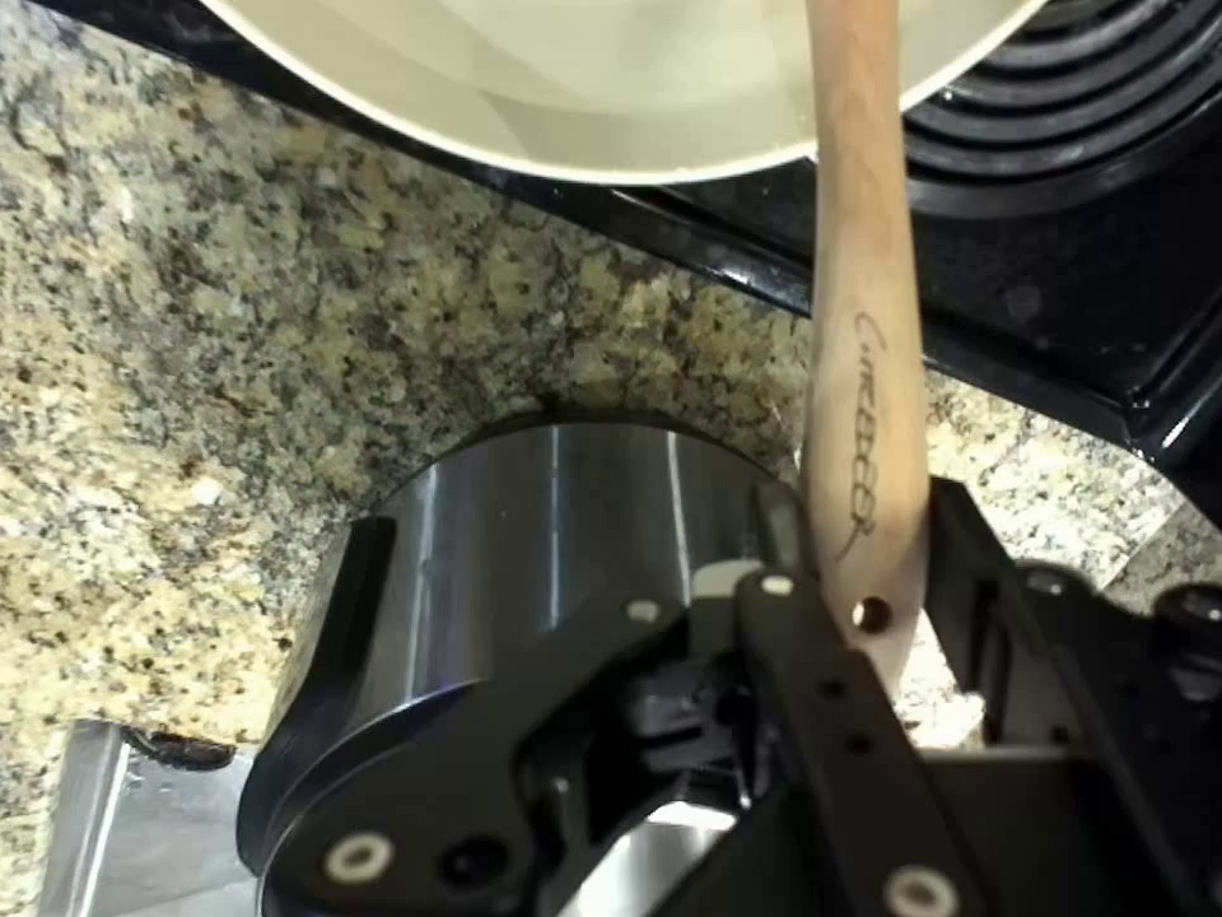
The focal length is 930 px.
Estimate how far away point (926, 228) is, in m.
0.349
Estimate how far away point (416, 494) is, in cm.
38.7
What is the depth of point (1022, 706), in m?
0.120
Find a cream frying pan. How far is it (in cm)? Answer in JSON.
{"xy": [581, 91], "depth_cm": 26.9}
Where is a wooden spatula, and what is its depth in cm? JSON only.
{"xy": [870, 405], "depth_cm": 16.1}
